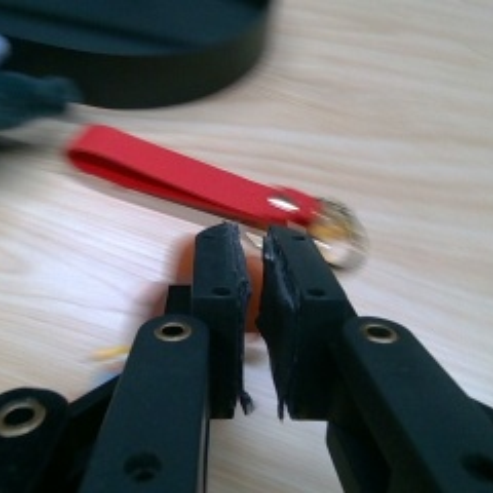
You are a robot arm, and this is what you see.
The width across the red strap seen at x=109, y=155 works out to 1.9 centimetres.
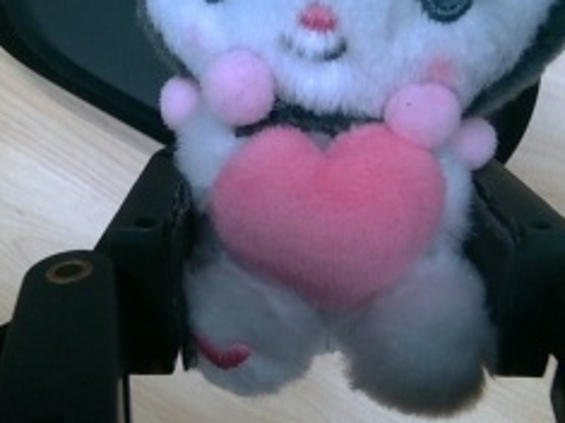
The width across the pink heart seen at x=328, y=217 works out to 3.0 centimetres.
